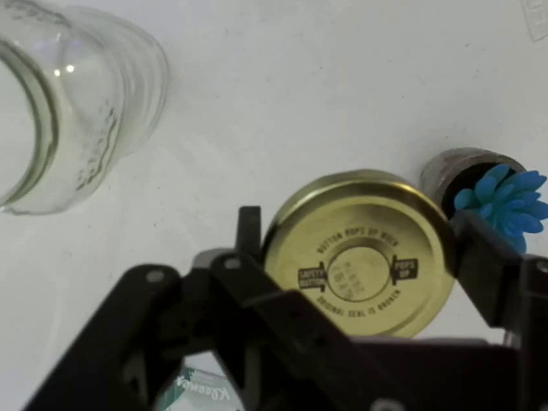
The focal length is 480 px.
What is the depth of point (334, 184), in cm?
14.6
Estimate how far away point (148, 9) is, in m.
0.302
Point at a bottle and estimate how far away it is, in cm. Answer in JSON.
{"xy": [93, 106], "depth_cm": 18.1}
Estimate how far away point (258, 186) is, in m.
0.336
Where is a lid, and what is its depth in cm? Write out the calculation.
Pixel: (360, 275)
Opposite edges: (291, 197), (443, 305)
Size in pixels = sqrt((443 - 291)**2 + (305 - 197)**2) = 186 px
Physical size ~ 6.2 cm
Distance from the camera = focal length * physical size / size in pixels = 480 * 6.2 / 186 = 16.0 cm
